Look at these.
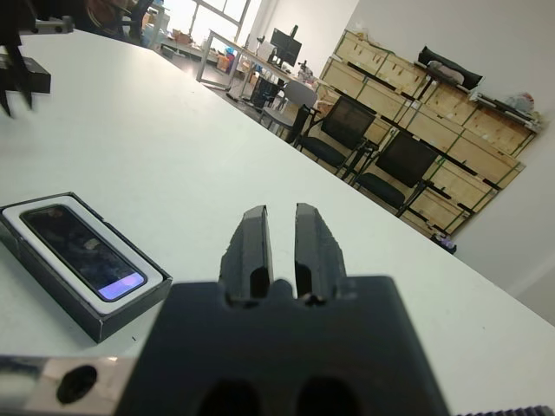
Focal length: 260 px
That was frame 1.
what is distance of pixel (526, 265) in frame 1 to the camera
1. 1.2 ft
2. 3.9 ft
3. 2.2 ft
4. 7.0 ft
4. 7.0 ft
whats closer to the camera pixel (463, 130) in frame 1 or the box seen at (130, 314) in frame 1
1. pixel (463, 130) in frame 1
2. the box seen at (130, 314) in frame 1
2. the box seen at (130, 314) in frame 1
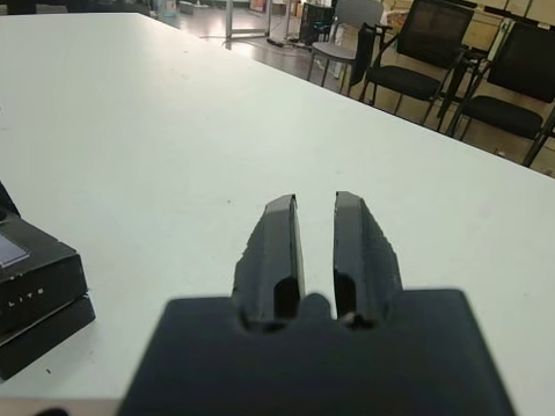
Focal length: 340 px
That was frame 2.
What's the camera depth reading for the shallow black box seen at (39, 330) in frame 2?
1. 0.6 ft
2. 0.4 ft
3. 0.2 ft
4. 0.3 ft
1. 0.6 ft
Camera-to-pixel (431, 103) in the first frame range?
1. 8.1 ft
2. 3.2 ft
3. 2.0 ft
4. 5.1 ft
1. 8.1 ft
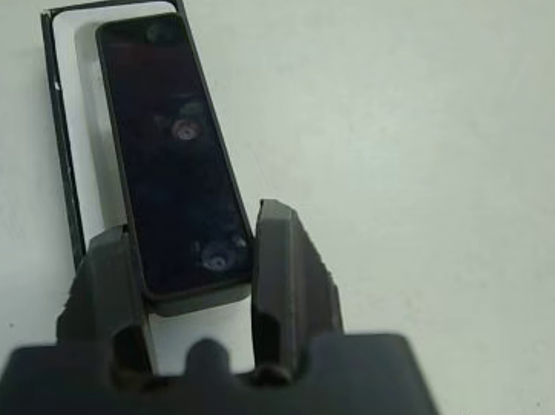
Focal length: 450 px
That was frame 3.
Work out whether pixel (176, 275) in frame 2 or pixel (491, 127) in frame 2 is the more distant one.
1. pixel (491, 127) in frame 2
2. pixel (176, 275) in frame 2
1. pixel (491, 127) in frame 2
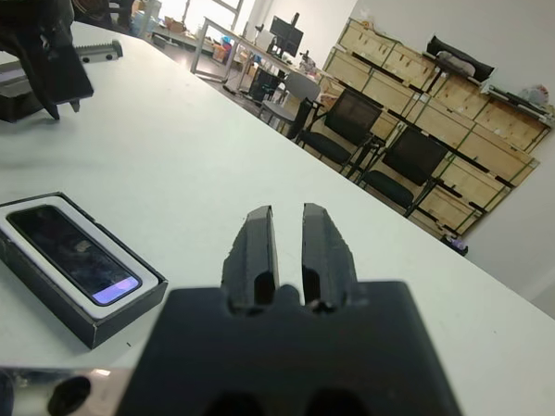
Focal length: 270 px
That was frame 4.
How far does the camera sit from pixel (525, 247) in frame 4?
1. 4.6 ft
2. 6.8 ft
2. 6.8 ft
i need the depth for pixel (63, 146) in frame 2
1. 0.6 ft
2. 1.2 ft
2. 1.2 ft
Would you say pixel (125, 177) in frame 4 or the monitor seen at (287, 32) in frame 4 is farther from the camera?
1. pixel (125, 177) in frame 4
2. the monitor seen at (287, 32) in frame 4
2. the monitor seen at (287, 32) in frame 4
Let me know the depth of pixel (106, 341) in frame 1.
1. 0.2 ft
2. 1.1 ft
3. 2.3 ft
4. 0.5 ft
4. 0.5 ft
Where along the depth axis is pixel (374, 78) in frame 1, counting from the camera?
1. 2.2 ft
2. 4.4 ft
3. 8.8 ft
3. 8.8 ft
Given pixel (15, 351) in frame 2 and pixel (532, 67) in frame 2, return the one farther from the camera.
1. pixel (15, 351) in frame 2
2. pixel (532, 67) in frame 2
2. pixel (532, 67) in frame 2
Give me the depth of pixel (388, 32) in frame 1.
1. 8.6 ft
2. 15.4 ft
1. 8.6 ft
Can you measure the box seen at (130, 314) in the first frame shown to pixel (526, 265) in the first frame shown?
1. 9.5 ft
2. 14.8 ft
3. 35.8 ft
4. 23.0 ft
1. 9.5 ft
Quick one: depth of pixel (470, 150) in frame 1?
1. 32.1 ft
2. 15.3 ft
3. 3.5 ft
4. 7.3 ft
4. 7.3 ft
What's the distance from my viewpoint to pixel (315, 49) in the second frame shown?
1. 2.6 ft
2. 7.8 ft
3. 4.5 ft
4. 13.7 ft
2. 7.8 ft
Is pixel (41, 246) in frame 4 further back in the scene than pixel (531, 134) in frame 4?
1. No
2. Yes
1. No
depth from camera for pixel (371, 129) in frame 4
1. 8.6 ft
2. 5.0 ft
1. 8.6 ft
